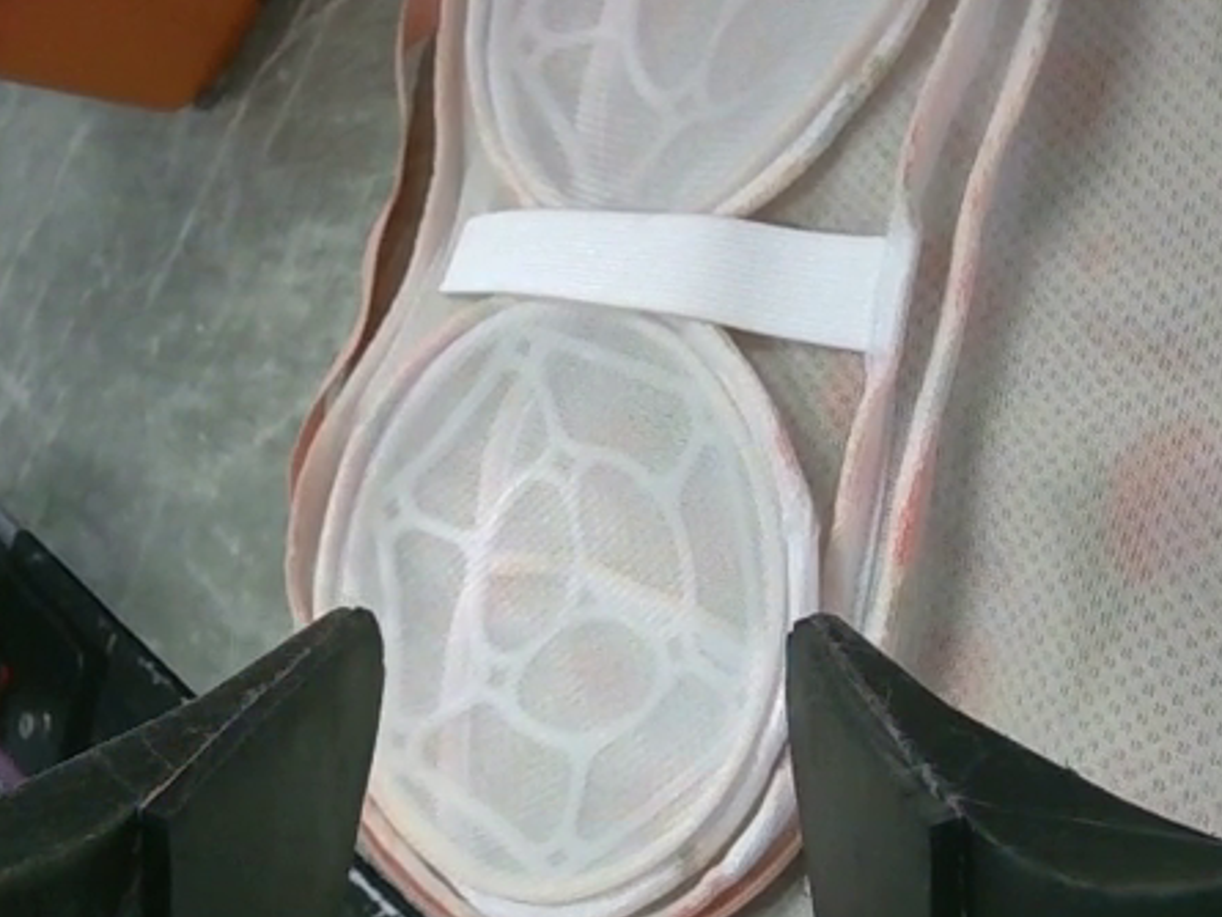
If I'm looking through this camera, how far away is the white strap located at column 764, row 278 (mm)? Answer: around 246mm
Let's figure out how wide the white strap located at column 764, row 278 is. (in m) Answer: around 0.022m
